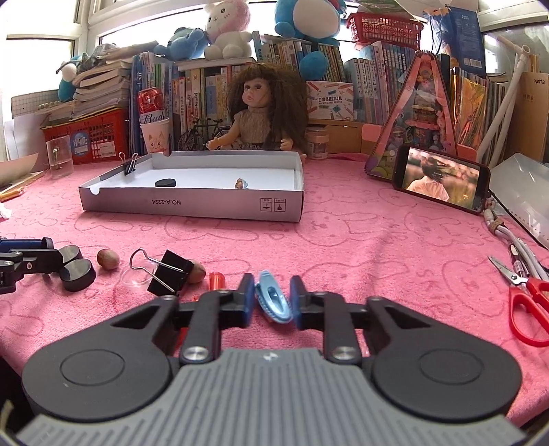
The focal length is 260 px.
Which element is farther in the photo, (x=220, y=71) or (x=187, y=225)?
(x=220, y=71)

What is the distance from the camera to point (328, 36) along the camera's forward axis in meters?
0.573

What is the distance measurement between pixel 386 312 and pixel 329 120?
58.0 cm

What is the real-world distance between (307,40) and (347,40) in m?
0.140

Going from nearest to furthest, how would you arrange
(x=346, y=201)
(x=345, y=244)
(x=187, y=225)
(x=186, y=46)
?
(x=345, y=244), (x=187, y=225), (x=346, y=201), (x=186, y=46)

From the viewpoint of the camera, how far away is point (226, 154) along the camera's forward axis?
47.4 cm

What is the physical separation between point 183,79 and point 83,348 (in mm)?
699

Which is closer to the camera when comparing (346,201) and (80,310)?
(80,310)

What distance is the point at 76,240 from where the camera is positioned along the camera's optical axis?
0.224 meters

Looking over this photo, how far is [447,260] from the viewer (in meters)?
0.205

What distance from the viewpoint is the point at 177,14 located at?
0.646m

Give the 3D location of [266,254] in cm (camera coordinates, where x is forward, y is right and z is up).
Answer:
(22.1, -0.4, -3.1)

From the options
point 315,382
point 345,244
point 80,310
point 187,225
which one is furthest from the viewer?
point 187,225

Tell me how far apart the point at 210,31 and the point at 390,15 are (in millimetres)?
513

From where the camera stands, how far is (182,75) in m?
0.583

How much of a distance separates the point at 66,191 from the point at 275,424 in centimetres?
53.1

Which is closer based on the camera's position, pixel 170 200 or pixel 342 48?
pixel 170 200

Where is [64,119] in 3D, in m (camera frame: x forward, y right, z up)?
(0.567, -0.659, 0.315)

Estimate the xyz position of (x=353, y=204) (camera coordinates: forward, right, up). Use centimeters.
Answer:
(32.7, 10.8, 1.9)

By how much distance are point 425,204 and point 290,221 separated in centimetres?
21.9

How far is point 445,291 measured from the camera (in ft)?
0.542

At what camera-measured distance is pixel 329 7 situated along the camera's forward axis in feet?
1.706

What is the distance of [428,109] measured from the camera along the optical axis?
353 mm
